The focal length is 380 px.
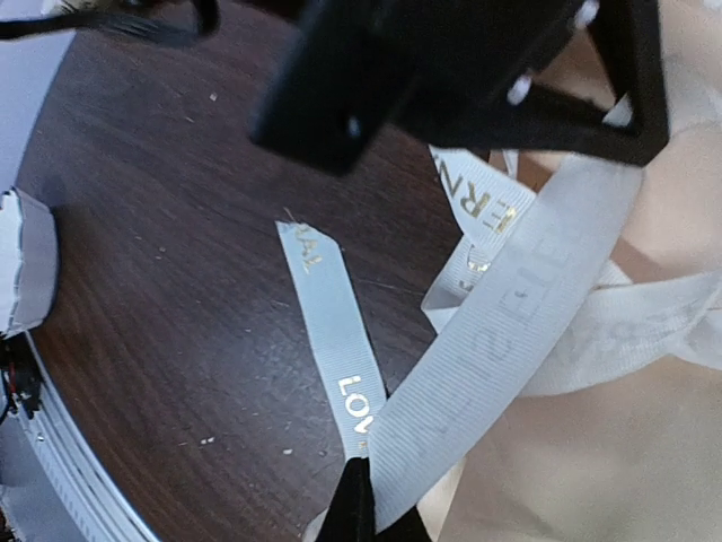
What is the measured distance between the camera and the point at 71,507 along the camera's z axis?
0.25m

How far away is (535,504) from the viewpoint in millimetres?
121

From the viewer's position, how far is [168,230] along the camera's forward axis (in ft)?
0.66

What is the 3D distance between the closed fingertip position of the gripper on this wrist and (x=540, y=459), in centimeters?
7.3

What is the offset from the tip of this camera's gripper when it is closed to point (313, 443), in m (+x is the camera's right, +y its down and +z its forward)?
(-0.025, 0.023, 0.065)

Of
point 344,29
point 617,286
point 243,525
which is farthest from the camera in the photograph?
point 243,525

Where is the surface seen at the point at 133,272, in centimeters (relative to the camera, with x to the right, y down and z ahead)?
(-14.8, 0.2, 21.2)

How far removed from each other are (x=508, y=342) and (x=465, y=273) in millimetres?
44

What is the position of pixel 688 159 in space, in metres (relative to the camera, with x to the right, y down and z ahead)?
(0.122, -0.041, 0.105)

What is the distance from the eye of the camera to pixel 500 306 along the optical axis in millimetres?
104

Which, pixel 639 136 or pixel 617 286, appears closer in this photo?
pixel 639 136

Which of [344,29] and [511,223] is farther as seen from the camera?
[511,223]

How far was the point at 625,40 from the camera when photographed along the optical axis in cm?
6.2

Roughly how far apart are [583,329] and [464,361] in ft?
0.17

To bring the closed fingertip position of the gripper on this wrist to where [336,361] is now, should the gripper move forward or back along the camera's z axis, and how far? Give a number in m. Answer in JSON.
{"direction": "forward", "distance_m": 0.063}

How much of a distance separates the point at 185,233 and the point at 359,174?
0.11 m

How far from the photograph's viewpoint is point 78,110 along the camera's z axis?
277mm

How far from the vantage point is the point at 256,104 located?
18.3cm

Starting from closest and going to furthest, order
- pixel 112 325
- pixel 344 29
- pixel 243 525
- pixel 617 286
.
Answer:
pixel 344 29
pixel 617 286
pixel 243 525
pixel 112 325

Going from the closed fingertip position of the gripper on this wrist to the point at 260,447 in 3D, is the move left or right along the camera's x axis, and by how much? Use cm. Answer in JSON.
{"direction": "left", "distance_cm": 5.4}

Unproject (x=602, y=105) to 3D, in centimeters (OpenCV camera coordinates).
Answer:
(9.3, -6.4, 12.2)

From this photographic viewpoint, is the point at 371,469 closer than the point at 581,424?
Yes

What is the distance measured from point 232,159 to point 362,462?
15.9 centimetres

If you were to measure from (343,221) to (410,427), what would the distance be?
93 mm

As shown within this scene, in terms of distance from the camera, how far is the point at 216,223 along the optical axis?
18.6cm

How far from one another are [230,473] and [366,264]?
0.13m

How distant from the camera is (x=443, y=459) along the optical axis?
8.4 cm
